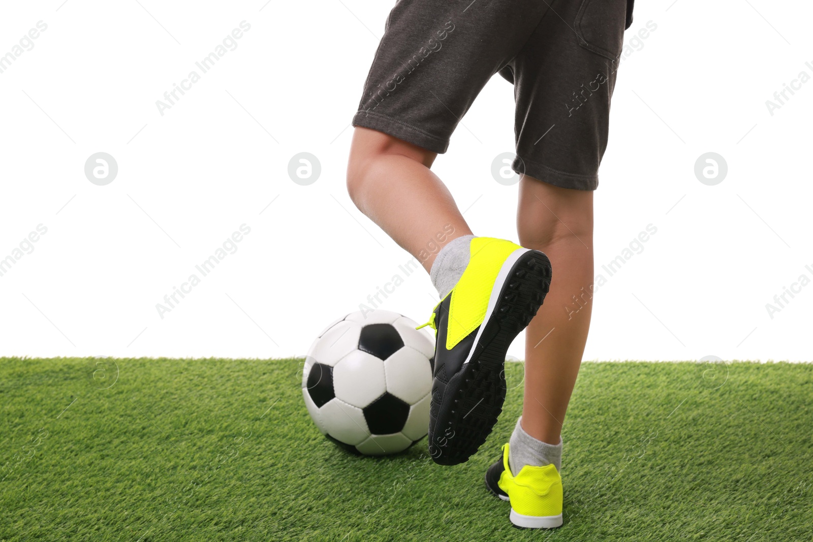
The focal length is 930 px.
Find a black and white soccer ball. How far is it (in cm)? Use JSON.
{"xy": [370, 382], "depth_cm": 143.3}
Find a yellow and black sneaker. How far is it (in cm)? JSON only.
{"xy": [480, 341], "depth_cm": 92.2}
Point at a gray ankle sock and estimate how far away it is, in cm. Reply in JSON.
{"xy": [450, 264], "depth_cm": 93.3}
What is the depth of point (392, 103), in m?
0.975
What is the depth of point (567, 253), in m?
1.226
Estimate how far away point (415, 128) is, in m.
0.969
